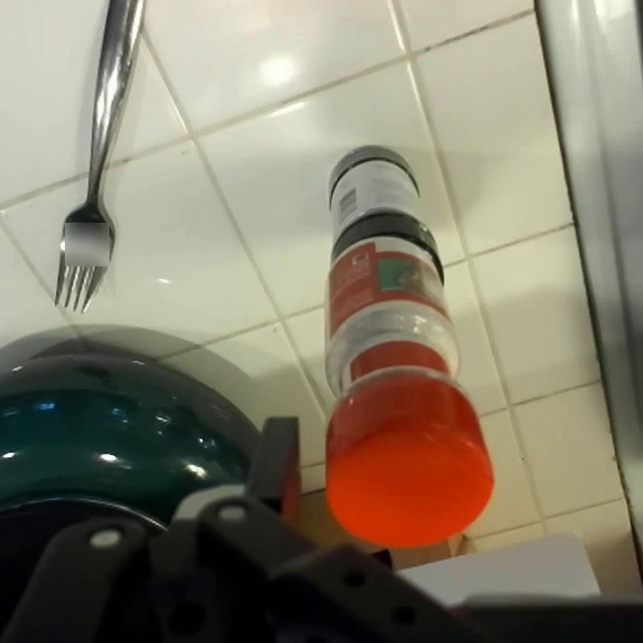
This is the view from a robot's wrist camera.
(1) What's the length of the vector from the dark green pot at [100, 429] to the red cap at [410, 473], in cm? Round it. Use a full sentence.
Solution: The distance from the dark green pot at [100, 429] to the red cap at [410, 473] is 22 cm.
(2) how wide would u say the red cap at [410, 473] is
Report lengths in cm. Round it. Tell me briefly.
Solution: The red cap at [410, 473] is roughly 4 cm across.
